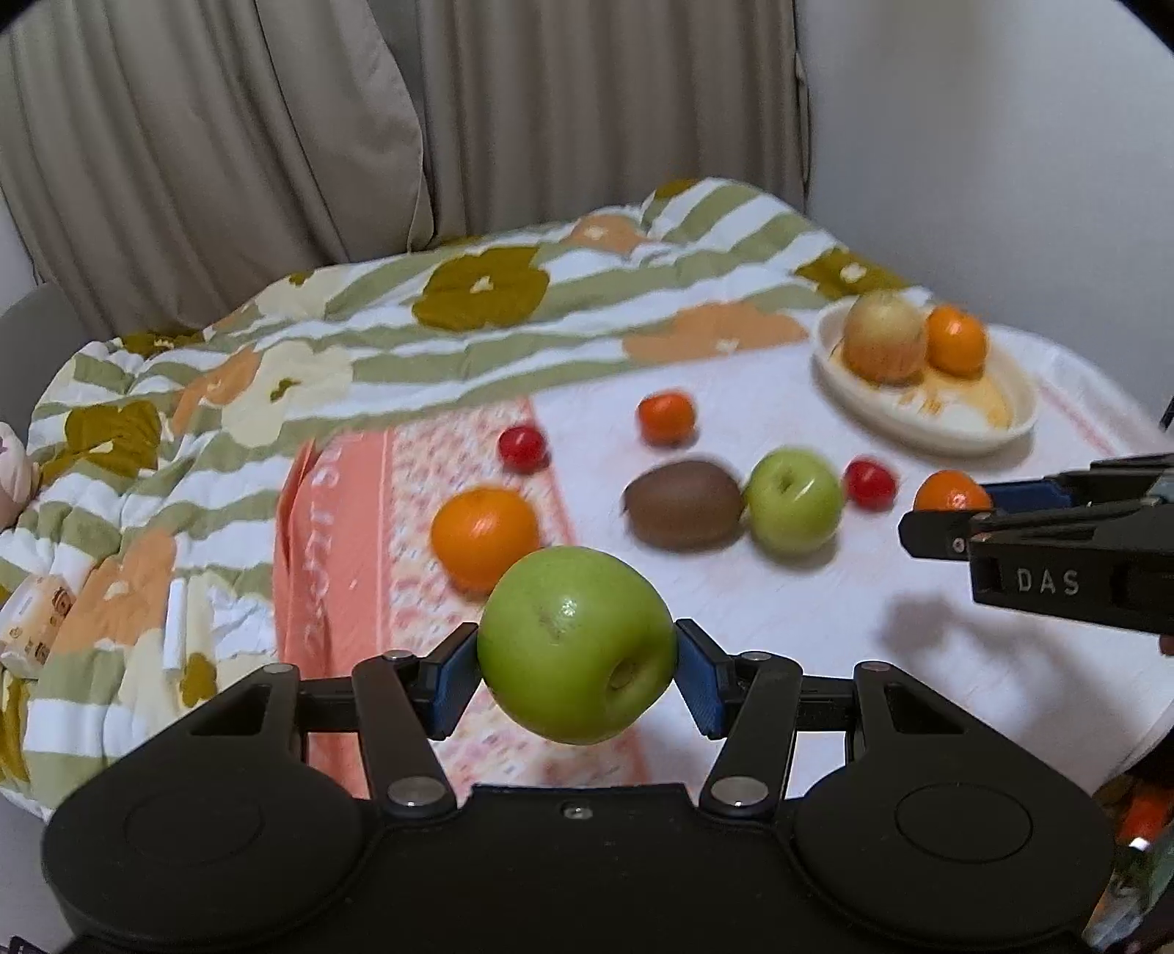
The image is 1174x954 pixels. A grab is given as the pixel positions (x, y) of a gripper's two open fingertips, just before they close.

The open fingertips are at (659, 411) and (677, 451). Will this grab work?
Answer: Yes

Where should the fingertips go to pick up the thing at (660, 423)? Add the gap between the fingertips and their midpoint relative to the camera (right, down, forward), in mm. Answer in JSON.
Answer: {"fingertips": [[613, 452], [715, 409]], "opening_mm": 81, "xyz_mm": [59, -52, 350]}

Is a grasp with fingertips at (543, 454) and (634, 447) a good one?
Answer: No

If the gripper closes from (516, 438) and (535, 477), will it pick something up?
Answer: Yes

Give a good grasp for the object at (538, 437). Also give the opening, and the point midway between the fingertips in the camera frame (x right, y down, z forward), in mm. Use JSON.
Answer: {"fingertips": [[482, 456], [570, 448]], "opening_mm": 58, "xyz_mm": [-33, -38, 353]}

